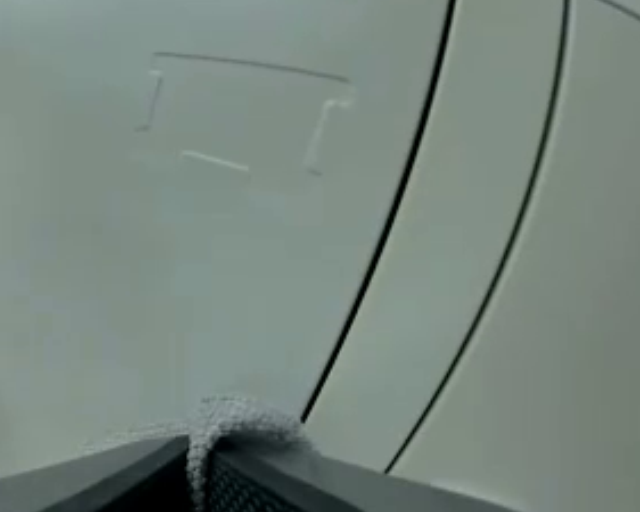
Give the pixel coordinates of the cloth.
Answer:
(222, 433)

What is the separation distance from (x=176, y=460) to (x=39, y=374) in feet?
0.346

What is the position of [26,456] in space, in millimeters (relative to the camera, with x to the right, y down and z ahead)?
(-169, 127, 140)

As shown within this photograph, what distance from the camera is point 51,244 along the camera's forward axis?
0.377 ft

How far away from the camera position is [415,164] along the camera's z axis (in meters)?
0.093

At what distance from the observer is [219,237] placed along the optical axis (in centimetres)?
10.3

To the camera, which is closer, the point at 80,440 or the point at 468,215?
the point at 468,215

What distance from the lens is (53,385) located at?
0.411 feet

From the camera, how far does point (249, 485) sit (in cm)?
7.4

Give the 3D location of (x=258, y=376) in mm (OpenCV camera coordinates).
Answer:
(-18, 39, 107)

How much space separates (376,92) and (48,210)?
132 mm

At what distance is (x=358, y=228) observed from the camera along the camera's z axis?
3.82 inches

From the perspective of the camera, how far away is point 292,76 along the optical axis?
0.308 feet

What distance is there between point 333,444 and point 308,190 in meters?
0.080

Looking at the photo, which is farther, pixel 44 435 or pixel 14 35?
pixel 44 435

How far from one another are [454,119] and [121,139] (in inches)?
4.14

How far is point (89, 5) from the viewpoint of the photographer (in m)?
0.099

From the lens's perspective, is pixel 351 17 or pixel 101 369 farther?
pixel 101 369
